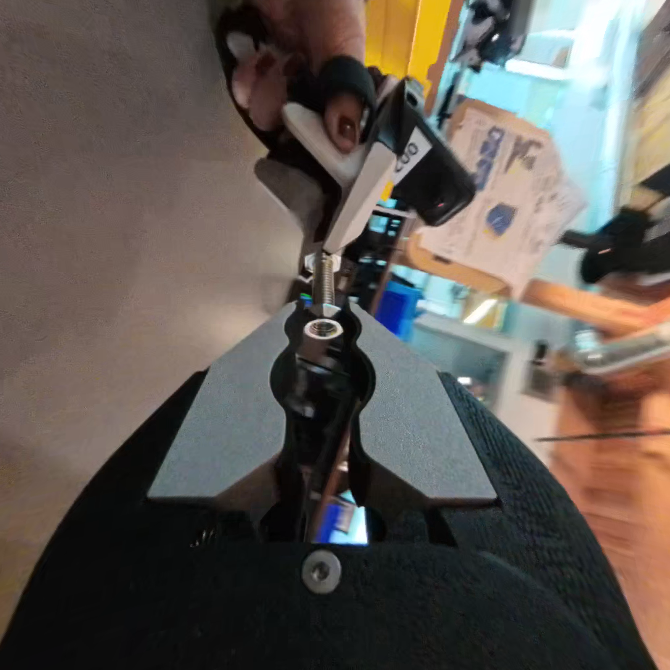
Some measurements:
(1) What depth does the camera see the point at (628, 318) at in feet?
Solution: 9.5 feet
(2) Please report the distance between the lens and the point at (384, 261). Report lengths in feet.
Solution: 7.0 feet
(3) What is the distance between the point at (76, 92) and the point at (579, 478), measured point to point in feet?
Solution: 15.5 feet
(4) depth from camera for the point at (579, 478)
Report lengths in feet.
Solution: 12.1 feet
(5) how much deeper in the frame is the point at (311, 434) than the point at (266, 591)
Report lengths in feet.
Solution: 5.7 feet
